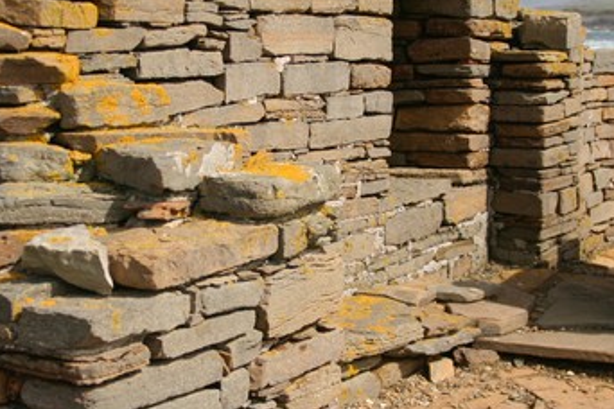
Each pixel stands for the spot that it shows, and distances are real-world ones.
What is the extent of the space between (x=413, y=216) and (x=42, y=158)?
5072 mm

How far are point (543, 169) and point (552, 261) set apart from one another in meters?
0.99

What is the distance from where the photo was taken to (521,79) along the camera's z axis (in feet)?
40.8

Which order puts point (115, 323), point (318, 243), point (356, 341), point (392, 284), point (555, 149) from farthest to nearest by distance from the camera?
point (555, 149)
point (392, 284)
point (356, 341)
point (318, 243)
point (115, 323)

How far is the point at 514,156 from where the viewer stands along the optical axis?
12494 mm

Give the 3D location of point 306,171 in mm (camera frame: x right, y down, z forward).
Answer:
(-6, -179, 6538)

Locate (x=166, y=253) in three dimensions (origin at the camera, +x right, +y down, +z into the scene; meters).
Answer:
(-0.63, 0.22, 5.43)

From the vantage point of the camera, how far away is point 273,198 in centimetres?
613

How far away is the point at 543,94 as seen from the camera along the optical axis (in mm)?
12349

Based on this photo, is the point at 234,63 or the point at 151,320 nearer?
the point at 151,320

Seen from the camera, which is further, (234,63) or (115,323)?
(234,63)

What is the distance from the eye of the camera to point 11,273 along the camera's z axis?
229 inches

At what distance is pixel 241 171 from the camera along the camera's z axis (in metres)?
6.56

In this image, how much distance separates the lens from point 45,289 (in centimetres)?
541

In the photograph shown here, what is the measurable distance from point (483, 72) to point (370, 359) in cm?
447

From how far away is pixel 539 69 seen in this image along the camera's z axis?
40.3 feet

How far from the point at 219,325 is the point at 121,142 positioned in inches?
63.4

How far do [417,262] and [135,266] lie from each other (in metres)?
6.22

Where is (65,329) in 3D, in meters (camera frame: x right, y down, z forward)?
(-1.01, 0.52, 5.08)

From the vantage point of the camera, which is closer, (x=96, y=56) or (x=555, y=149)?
(x=96, y=56)

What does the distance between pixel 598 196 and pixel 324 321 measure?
322 inches

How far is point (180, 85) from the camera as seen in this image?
8.04 metres

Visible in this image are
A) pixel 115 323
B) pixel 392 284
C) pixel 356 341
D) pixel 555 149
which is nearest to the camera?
pixel 115 323
